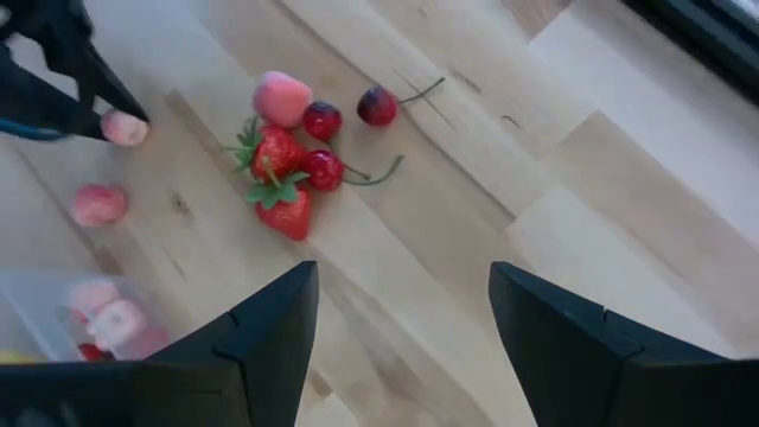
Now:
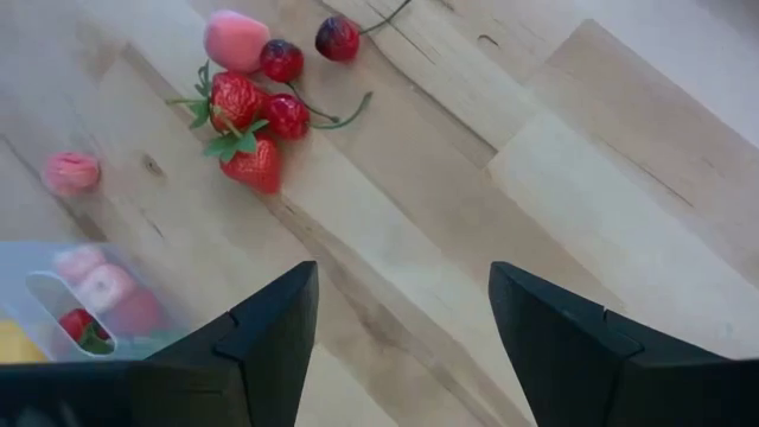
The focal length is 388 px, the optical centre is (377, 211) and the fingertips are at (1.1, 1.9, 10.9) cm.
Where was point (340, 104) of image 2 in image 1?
[373, 165]
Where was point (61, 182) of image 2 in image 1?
[89, 214]
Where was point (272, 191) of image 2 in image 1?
[300, 239]
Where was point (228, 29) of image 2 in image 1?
[277, 88]
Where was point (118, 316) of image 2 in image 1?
[132, 350]
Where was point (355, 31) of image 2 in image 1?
[394, 100]
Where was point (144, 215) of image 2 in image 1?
[166, 252]
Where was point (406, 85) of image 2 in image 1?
[434, 152]
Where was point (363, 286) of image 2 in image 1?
[381, 335]
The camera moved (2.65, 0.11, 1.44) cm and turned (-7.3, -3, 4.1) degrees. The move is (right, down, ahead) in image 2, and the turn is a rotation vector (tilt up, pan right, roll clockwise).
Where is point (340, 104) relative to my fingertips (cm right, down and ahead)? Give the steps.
In image 1: (373, 165)
Lens distortion: small
With the camera's turn undone = (373, 165) rotated by (7.3, 3, -4.1) degrees = (388, 113)
Disparity in x = 388 - 340 = 48 px
Pixels from centre = 388 - 377 = 11 px
Depth = (focal length * move right - pixels from centre * move ahead) / disparity = (388 * 2.65 - 11 * 1.44) / 48 = (1028.2 - 15.84) / 48 = 1012.36 / 48 = 21.1 cm
Right of the camera = (x - centre x) * depth / focal length = (340 - 377) * 21.1 / 388 = -2.0 cm
Down from the camera = (y - centre y) * depth / focal length = (104 - 211) * 21.1 / 388 = -5.8 cm
From the fingertips = (right, down, depth) - fingertips = (-2.0, -5.8, 21.1) - (1.1, 1.9, 10.9) = (-3.1, -7.7, 10.2) cm
Is that point where the fingertips would close? no
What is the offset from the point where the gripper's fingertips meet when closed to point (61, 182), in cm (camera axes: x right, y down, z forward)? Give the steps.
In image 1: (89, 214)
Lens distortion: small
With the camera's turn undone = (89, 214) rotated by (7.3, 3, -4.1) degrees = (118, 184)
Disparity in x = 118 - 61 = 57 px
Pixels from centre = 118 - 377 = -259 px
Depth = (focal length * move right - pixels from centre * move ahead) / disparity = (388 * 2.65 - (-259) * 1.44) / 57 = (1028.2 - (-372.96)) / 57 = 1401.16 / 57 = 24.6 cm
Right of the camera ~ -20.4 cm
Down from the camera ~ -1.9 cm
From the fingertips = (right, down, depth) - fingertips = (-20.4, -1.9, 24.6) - (1.1, 1.9, 10.9) = (-21.5, -3.8, 13.7) cm
Is that point where the fingertips would close? no
